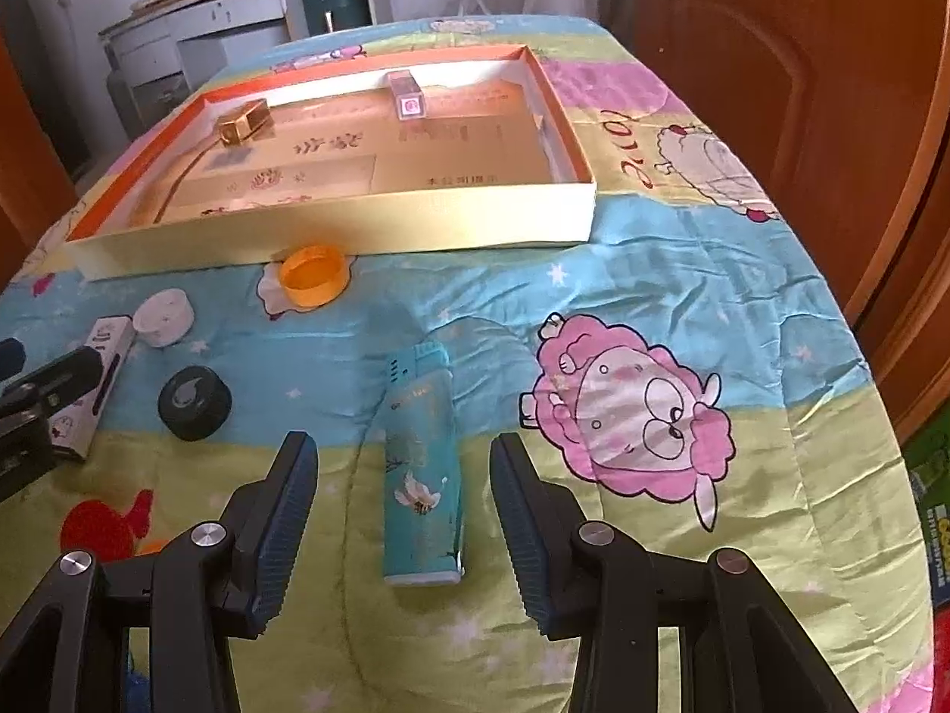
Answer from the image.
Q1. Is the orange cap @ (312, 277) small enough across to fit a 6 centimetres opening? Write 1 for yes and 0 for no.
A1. 1

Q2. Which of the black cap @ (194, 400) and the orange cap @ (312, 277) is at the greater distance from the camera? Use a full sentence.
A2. For the black cap @ (194, 400) versus the orange cap @ (312, 277), the deeper object is the orange cap.

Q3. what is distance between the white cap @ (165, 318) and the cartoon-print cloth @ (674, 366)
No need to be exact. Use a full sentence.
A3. The distance of the white cap @ (165, 318) from the cartoon-print cloth @ (674, 366) is about 22 centimetres.

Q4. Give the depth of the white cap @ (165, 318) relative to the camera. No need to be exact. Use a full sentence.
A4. Looking through the camera, the white cap @ (165, 318) is about 20 centimetres away.

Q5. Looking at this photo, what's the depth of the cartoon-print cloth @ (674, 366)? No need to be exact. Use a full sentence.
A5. The cartoon-print cloth @ (674, 366) lies at roughly 16 centimetres from the camera.

